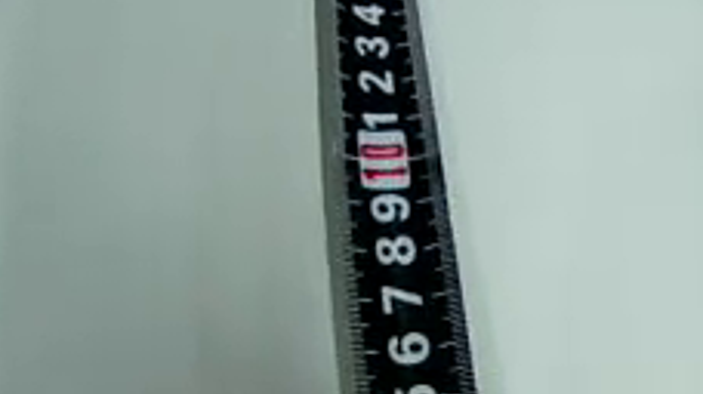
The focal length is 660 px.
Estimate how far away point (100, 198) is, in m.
0.15
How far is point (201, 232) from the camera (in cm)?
14.6
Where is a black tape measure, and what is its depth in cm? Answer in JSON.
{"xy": [405, 343], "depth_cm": 12.6}
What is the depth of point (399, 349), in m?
0.12
